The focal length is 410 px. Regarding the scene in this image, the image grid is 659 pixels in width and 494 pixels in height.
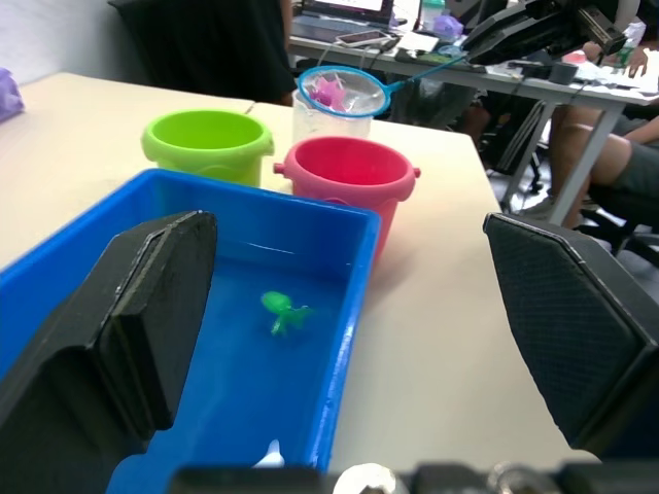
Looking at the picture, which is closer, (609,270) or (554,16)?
(609,270)

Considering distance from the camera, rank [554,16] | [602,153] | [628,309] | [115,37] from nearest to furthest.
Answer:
[628,309]
[554,16]
[115,37]
[602,153]

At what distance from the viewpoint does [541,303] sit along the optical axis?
7.6 centimetres

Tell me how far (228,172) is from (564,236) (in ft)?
0.970

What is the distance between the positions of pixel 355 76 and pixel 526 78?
89.1 centimetres

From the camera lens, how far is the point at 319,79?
389mm

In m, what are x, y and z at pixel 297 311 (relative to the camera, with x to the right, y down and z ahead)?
(-0.021, 0.045, 0.283)

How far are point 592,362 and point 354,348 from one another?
0.223m

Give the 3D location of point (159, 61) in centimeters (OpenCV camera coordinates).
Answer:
(-36.5, -40.5, 86.8)

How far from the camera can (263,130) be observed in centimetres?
37.1

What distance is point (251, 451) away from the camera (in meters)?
0.204

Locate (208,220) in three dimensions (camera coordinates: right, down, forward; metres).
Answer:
(-0.027, -0.006, 0.091)

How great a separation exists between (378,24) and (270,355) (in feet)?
4.603

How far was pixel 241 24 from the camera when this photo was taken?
0.885 meters

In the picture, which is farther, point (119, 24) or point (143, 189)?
point (119, 24)

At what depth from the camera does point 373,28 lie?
1.321 meters

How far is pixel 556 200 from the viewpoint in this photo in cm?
128.4

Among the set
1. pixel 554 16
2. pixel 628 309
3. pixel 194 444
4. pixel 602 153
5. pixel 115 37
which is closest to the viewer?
pixel 628 309

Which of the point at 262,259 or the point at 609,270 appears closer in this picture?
the point at 609,270

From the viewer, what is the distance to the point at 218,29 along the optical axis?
0.903m

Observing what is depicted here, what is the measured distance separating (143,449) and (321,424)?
102 millimetres

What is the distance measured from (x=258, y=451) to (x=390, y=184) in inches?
8.01

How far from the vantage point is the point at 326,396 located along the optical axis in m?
0.171
